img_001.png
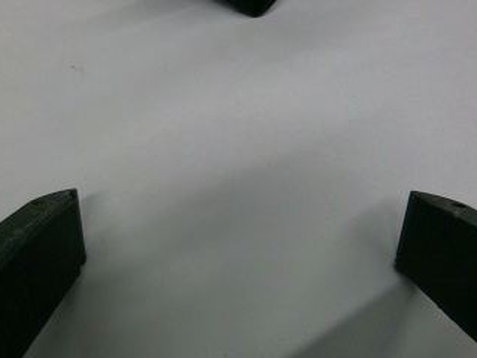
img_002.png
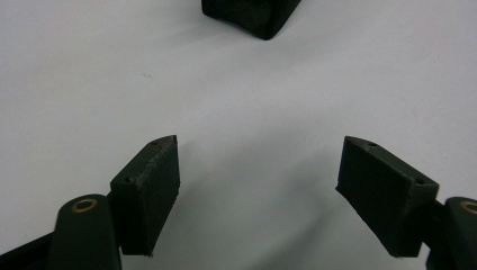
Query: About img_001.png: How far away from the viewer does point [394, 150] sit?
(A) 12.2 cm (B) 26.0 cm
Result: A
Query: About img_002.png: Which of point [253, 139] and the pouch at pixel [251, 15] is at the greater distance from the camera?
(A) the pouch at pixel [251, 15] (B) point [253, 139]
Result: A
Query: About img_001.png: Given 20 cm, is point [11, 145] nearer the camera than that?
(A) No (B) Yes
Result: B
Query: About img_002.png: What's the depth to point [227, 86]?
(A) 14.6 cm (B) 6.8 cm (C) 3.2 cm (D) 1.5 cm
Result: A
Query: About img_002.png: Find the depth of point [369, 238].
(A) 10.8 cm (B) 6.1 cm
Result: A
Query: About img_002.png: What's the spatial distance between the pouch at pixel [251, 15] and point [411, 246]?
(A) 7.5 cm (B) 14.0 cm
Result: B
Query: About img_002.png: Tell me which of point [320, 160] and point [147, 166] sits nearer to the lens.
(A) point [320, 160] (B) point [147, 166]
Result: B
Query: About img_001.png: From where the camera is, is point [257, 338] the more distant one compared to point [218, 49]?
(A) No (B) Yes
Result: A
